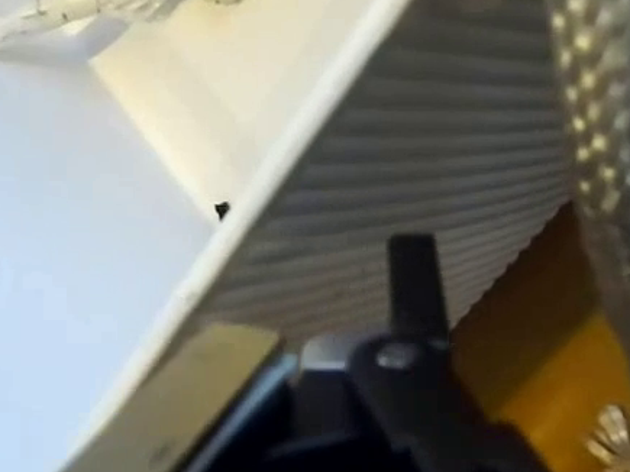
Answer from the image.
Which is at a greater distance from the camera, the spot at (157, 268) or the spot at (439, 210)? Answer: The spot at (157, 268).
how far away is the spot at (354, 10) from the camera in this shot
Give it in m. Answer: ~0.351 m.
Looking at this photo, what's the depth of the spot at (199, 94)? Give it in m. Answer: ~0.396 m.
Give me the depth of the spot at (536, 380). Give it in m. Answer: ~0.328 m.
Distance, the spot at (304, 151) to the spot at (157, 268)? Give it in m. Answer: ~0.191 m.
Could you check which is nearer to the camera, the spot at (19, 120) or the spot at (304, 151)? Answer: The spot at (304, 151).
